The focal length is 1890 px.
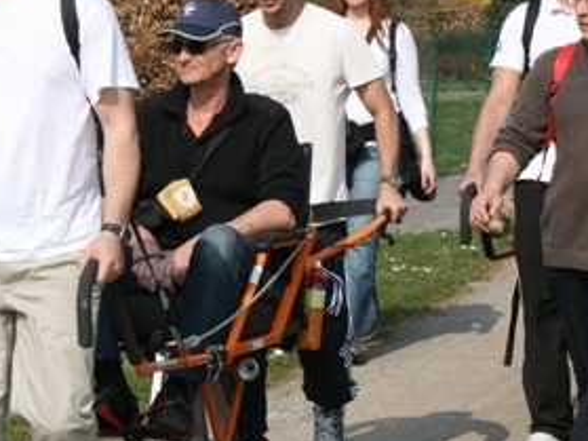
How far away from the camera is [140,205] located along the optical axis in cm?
634

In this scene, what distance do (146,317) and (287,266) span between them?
63cm

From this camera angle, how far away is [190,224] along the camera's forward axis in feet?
20.8

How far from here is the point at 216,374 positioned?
6.06 metres

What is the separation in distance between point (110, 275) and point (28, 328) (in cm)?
32

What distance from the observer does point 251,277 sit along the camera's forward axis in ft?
20.3

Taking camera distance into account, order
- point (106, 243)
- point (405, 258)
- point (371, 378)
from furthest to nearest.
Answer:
point (405, 258)
point (371, 378)
point (106, 243)

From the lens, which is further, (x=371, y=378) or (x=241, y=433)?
(x=371, y=378)

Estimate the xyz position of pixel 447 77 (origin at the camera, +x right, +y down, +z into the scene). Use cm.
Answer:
(219, -204, 2688)

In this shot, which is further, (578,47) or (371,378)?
(371,378)

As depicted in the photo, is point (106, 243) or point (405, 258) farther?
point (405, 258)

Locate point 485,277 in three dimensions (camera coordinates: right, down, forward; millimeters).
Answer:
(1313, 390, 12929)

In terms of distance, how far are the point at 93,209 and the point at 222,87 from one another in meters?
1.12

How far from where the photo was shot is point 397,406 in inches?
350

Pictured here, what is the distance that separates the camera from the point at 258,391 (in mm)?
6971

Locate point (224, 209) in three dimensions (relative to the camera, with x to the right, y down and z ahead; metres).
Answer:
(-0.23, -0.04, 6.38)

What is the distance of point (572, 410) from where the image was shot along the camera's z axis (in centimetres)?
778

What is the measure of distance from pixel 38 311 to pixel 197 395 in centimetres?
96

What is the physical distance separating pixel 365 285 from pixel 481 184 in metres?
2.83

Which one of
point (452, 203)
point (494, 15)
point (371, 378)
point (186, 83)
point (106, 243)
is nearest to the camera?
point (106, 243)

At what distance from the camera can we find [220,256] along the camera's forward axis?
6012 millimetres

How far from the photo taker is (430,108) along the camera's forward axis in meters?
24.3

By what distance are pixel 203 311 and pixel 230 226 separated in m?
0.31
